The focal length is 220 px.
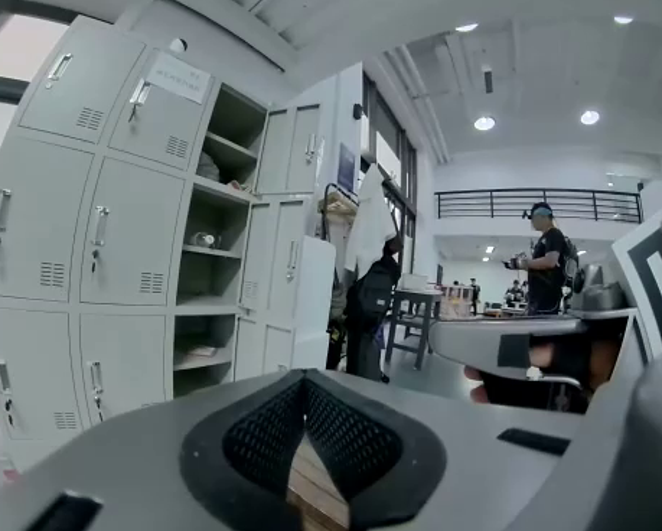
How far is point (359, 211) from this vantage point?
5.093 feet

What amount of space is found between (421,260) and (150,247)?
576.8 cm

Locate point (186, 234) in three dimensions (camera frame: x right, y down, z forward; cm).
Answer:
(-71.3, -15.6, 93.6)

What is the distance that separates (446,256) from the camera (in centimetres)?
693.2

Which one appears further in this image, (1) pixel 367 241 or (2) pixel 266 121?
(1) pixel 367 241

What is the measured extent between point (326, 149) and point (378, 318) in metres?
1.548

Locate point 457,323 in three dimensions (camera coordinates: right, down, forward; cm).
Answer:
(8.2, 3.7, 13.1)

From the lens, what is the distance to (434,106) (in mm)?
4245

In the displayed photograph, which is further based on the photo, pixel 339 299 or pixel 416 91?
pixel 416 91

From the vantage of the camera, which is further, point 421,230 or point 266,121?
point 421,230

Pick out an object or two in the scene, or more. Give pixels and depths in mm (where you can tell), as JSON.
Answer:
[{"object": "open column", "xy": [208, 269], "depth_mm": 1057}, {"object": "person", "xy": [547, 259]}]

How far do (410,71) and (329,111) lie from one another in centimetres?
301.8

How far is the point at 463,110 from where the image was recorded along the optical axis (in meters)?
4.151

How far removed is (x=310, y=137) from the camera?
794mm

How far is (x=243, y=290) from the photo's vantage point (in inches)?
31.95

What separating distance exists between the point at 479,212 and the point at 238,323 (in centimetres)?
679.1

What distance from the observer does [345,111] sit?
7.020 feet

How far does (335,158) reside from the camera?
1.999 metres
